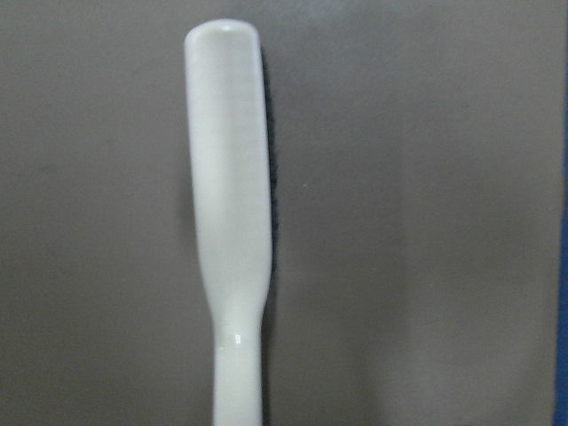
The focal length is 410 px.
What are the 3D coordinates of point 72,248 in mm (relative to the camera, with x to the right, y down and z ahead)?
(-144, 25, 278)

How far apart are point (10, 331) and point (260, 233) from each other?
194 mm

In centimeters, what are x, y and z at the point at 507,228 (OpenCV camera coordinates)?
(13.8, 1.0, 25.4)

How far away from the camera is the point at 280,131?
10.34 inches

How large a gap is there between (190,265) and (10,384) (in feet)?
0.515

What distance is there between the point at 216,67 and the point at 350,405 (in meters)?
0.227

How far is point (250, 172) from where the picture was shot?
240 millimetres

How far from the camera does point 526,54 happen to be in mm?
248

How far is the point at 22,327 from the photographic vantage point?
0.284 m

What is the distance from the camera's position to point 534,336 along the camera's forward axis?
0.256 meters

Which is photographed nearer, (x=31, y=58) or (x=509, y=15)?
(x=509, y=15)

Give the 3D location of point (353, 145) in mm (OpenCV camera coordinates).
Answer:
(43, -42, 259)

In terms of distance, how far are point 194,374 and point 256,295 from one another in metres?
0.075

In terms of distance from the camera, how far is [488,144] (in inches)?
9.94

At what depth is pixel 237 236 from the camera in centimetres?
24.2

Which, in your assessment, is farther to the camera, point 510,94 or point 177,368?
point 177,368

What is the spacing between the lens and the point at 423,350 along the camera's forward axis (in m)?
0.262

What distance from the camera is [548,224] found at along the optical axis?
25.2 cm

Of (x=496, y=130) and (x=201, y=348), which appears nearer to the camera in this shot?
(x=496, y=130)

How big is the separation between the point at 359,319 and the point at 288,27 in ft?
0.627

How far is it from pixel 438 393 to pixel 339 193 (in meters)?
0.143
